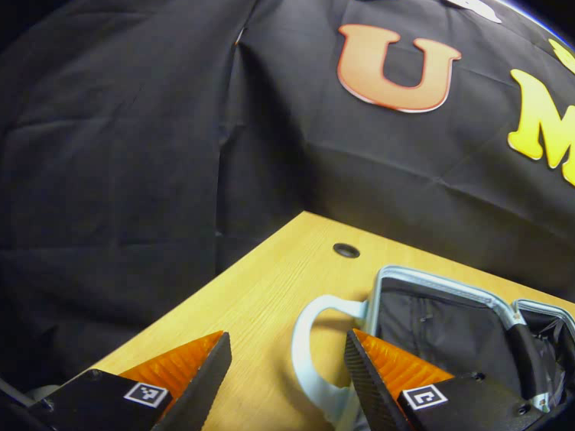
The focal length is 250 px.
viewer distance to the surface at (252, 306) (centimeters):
27
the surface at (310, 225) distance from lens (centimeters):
51
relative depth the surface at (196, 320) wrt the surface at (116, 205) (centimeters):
-23
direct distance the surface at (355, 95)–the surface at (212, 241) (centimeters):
53
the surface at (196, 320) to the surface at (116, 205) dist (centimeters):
40
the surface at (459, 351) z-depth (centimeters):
16
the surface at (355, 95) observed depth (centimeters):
47
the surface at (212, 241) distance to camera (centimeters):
59
